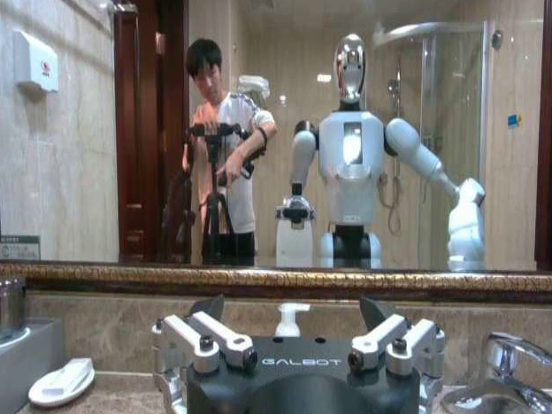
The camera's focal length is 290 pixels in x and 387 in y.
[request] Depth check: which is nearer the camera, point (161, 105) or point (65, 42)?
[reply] Point (65, 42)
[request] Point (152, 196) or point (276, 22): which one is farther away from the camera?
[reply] Point (276, 22)
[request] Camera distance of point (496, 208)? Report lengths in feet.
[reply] 6.4 ft
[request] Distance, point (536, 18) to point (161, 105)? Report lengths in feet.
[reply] 7.4 ft
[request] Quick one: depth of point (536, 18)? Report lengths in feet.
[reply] 5.4 ft
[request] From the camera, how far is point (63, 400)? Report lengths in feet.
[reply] 1.6 ft
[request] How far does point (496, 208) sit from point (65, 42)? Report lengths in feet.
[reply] 8.0 ft
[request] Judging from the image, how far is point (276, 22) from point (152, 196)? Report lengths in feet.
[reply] 4.9 ft
